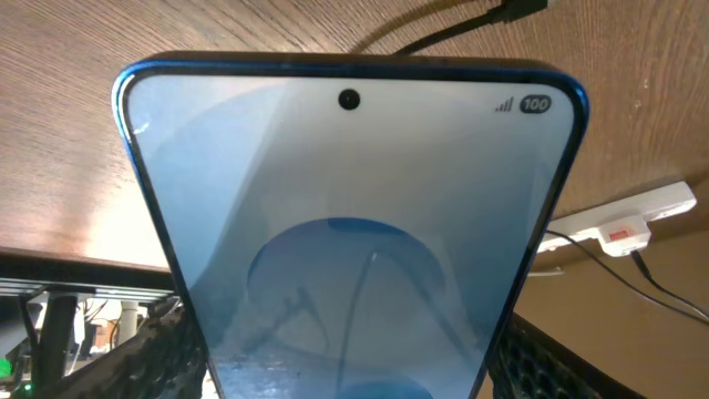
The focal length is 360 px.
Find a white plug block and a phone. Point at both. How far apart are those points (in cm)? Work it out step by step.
White plug block: at (668, 201), depth ≈ 42.0 cm
Phone: at (352, 175), depth ≈ 6.5 cm
Difference across the image ≈ 37.0 cm
Depth difference = 42.0 - 6.5 = 35.5 cm
Total distance = sqrt(difference across the image^2 + depth difference^2) = sqrt(37.0^2 + 35.5^2) = 51.3 cm
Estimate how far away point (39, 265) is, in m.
0.34
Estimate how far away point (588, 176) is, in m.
0.36
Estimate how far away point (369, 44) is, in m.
0.17
